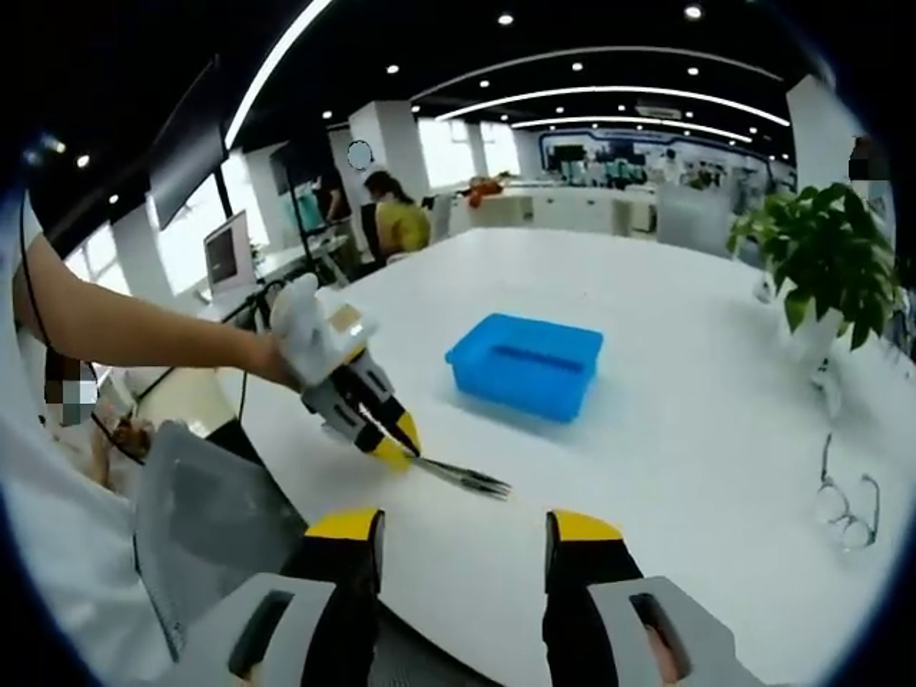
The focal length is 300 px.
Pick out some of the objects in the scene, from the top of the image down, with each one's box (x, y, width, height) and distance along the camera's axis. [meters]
1. black monitor: [271, 114, 62, 81], 1.295 m
2. black monitor: [611, 139, 23, 21], 3.494 m
3. black monitor: [552, 145, 33, 18], 4.041 m
4. blue plastic basket: [445, 313, 159, 109], 0.391 m

